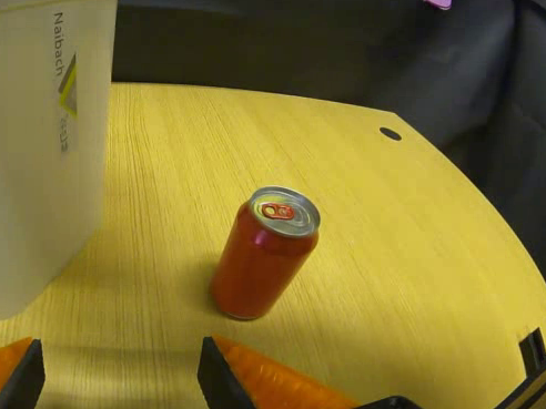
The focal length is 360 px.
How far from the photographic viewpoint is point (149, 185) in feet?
1.21

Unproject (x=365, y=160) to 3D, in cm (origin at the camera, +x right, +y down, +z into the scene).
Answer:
(16.3, -8.2, 59.1)

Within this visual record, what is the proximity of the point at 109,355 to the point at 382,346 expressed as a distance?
239 mm

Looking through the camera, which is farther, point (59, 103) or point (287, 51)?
point (287, 51)

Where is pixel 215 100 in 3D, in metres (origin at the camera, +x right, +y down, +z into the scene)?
(-0.090, -0.207, 0.594)

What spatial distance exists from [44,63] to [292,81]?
588 mm

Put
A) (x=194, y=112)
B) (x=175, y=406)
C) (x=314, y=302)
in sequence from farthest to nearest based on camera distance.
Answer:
(x=194, y=112) → (x=314, y=302) → (x=175, y=406)

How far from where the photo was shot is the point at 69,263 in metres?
0.26

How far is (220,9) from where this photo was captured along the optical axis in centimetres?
50.0

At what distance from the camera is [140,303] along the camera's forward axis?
0.26m

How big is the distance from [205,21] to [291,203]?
435mm

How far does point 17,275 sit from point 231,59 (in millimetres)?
538

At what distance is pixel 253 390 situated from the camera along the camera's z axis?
0.354 ft

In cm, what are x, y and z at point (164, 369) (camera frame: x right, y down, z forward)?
(-6.7, 13.5, 22.0)

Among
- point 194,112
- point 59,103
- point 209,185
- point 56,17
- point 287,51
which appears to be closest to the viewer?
point 56,17

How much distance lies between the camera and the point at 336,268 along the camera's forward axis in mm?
361

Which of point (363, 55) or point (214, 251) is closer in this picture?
point (214, 251)

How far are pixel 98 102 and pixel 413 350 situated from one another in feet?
1.21

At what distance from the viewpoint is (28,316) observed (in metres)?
0.20

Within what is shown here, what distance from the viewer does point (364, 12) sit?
60.0 centimetres

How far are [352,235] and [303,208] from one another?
0.18 m

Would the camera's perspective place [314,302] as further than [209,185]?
No

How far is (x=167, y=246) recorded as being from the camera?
1.024 feet
